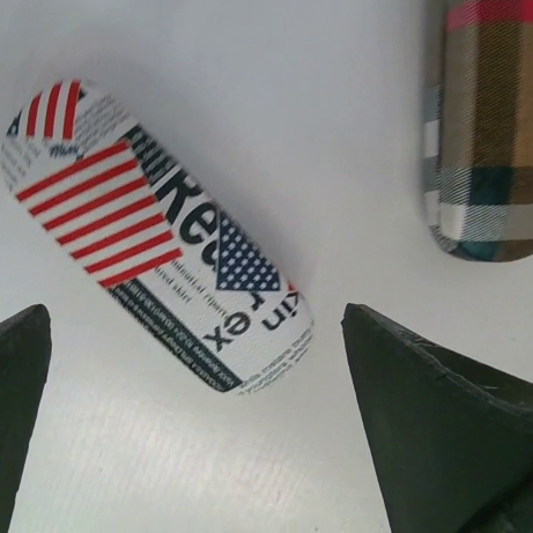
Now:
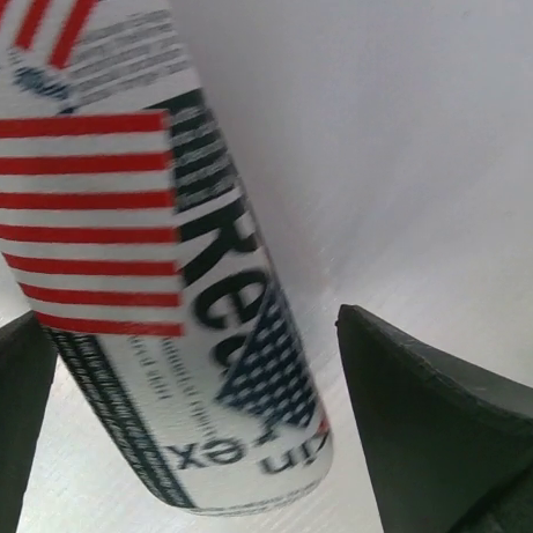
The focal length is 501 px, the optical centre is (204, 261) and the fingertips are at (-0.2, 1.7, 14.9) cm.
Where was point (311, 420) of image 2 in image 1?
[280, 285]
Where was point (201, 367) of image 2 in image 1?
[199, 270]
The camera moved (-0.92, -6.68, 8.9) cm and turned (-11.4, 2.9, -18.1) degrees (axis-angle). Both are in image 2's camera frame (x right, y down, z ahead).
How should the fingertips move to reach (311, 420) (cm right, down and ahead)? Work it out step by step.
Same point in image 1: (280, 285)
Lens distortion: small
Without the rotation = (280, 285) rotated by (11.4, -2.9, 18.1) degrees = (259, 205)
Disparity in y = 205 − 420 = -215 px
Pixels from centre = 205 − 261 = -56 px
Depth = (focal length × move down − pixels from centre × move ahead) ÷ disparity = (501 × (-6.68) − (-56) × 8.9) ÷ (-215) = (-3346.68 − (-498.4)) ÷ (-215) = -2848.28 ÷ (-215) = 13.2 cm
Right of the camera = (x − centre x) × depth ÷ focal length = (311 − 204) × 13.2 ÷ 501 = 2.8 cm
Down from the camera = (y − centre y) × depth ÷ focal length = (420 − 261) × 13.2 ÷ 501 = 4.2 cm
Offset = (right, down, depth) − fingertips = (2.8, 4.2, 13.2) − (-0.2, 1.7, 14.9) = (3.0, 2.5, -1.7) cm
Between the fingers? maybe
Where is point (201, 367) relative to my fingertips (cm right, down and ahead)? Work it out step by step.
Same point in image 1: (199, 270)
Lens distortion: small
Without the rotation = (199, 270) rotated by (11.4, -2.9, 18.1) degrees = (187, 165)
Disparity in y = 165 − 367 = -202 px
Pixels from centre = 165 − 261 = -96 px
Depth = (focal length × move down − pixels from centre × move ahead) ÷ disparity = (501 × (-6.68) − (-96) × 8.9) ÷ (-202) = (-3346.68 − (-854.4)) ÷ (-202) = -2492.28 ÷ (-202) = 12.3 cm
Right of the camera = (x − centre x) × depth ÷ focal length = (201 − 204) × 12.3 ÷ 501 = -0.1 cm
Down from the camera = (y − centre y) × depth ÷ focal length = (367 − 261) × 12.3 ÷ 501 = 2.6 cm
Offset = (right, down, depth) − fingertips = (-0.1, 2.6, 12.3) − (-0.2, 1.7, 14.9) = (0.1, 0.9, -2.6) cm
Between the fingers? maybe
